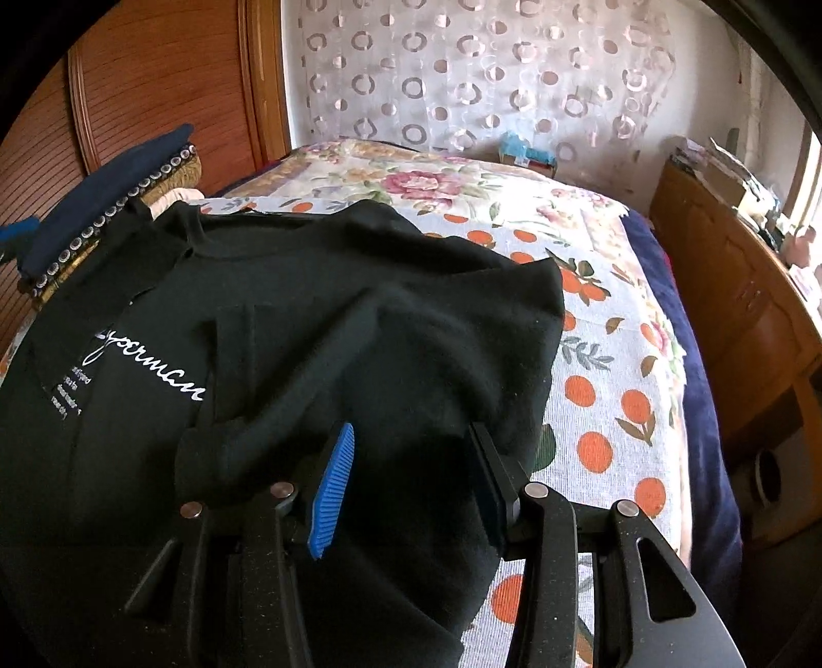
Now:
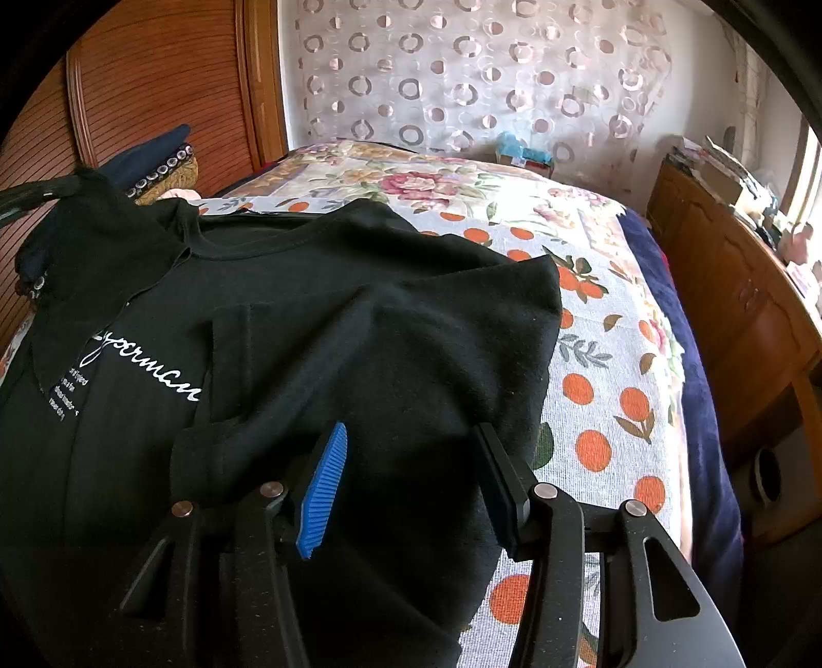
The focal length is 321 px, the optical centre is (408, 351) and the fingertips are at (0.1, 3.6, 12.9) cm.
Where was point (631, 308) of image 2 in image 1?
[633, 311]
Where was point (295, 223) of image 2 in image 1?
[298, 224]
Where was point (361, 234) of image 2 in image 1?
[364, 234]
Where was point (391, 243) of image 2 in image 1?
[394, 244]
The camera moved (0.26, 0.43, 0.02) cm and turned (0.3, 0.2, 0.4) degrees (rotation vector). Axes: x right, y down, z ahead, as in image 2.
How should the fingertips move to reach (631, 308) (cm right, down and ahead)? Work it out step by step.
In image 1: (633, 311)
Lens distortion: too large to triangulate
Depth by eye ≈ 17.2 cm
Right of the camera ≈ 14.7 cm
Down from the camera ≈ -2.8 cm
Offset = (right, down, depth) - fingertips = (14.7, -2.8, 17.2) - (0.1, 3.6, 12.9) = (14.6, -6.4, 4.3) cm
Would the fingertips close on that exact spot? no
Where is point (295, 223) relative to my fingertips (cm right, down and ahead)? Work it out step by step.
In image 1: (298, 224)
Lens distortion: too large to triangulate
Depth by eye ≈ 22.4 cm
Right of the camera ≈ -8.8 cm
Down from the camera ≈ -9.9 cm
Offset = (right, down, depth) - fingertips = (-8.8, -9.9, 22.4) - (0.1, 3.6, 12.9) = (-8.9, -13.5, 9.5) cm
Would the fingertips close on that exact spot? no
